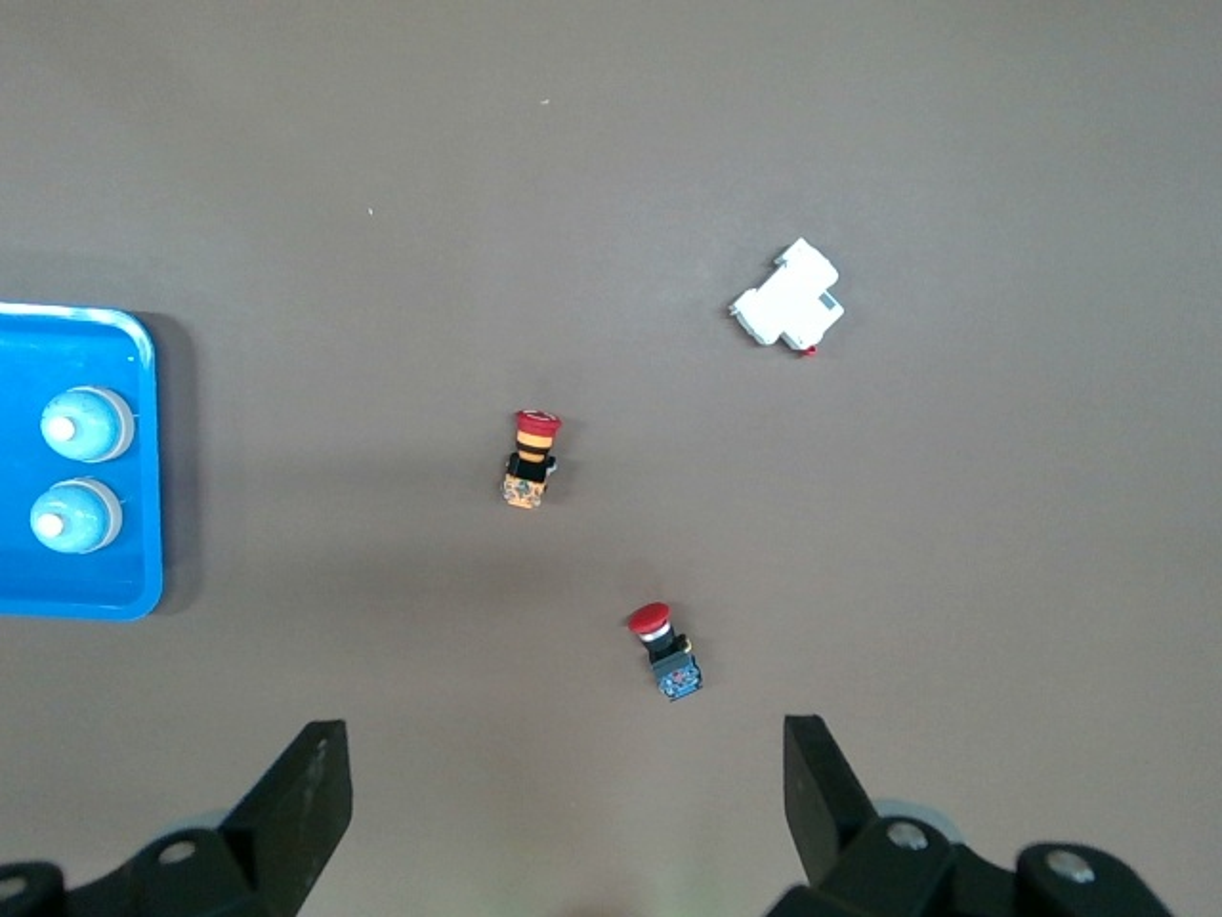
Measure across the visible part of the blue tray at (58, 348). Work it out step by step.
Actual span ≈ 26.0 cm
Edge pixels: (82, 308), (82, 618)
Span in pixels = 618 − 308 = 310 px
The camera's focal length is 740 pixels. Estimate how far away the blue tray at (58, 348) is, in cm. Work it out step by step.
Depth = focal length × actual span / span in pixels = 740 × 26.0 / 310 = 62.1 cm
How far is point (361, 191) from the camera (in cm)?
60.1
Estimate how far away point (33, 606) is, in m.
0.625
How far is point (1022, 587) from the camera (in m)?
0.639
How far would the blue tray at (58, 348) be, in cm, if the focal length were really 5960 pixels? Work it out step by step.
Depth = focal length × actual span / span in pixels = 5960 × 26.0 / 310 = 499.9 cm
